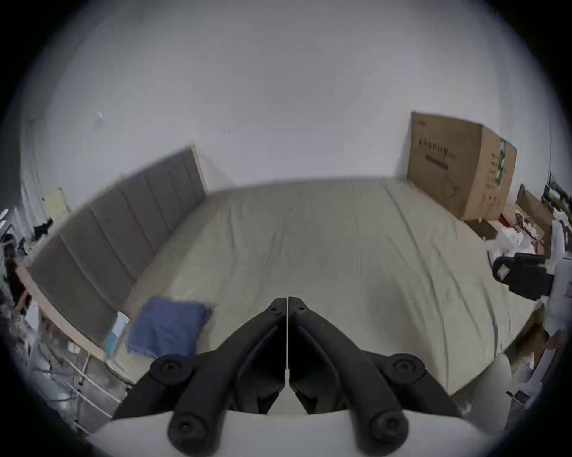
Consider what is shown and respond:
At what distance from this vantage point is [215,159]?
102.7cm

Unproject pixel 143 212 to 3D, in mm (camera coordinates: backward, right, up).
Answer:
(-534, -587, 68)

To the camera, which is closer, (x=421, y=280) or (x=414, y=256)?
(x=421, y=280)

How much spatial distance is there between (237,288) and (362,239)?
1.433 ft

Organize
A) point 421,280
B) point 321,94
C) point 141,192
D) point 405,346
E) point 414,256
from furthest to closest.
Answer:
point 321,94, point 141,192, point 414,256, point 421,280, point 405,346

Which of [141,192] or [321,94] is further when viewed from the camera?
[321,94]

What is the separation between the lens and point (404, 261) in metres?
0.44

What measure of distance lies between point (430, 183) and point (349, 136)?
0.61m

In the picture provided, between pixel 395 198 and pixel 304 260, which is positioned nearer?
pixel 304 260

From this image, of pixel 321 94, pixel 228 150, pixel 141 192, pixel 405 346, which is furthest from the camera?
pixel 228 150

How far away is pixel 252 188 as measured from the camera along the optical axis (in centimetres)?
111.1

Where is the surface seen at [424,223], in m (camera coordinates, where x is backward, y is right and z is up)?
(-0.569, 0.589, 0.023)

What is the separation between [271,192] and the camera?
1005 millimetres

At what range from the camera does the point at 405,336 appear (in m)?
0.26

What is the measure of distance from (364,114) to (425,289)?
100.1 cm

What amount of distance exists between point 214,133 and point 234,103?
0.759 feet

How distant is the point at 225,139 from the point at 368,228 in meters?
0.97

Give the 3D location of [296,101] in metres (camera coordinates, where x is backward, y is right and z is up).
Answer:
(-0.807, 0.060, 0.749)

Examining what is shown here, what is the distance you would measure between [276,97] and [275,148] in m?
0.33

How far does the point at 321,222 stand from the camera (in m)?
0.67

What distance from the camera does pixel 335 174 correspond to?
3.481 ft

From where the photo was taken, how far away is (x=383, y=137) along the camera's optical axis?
34.87 inches

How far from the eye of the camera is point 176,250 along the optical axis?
636mm
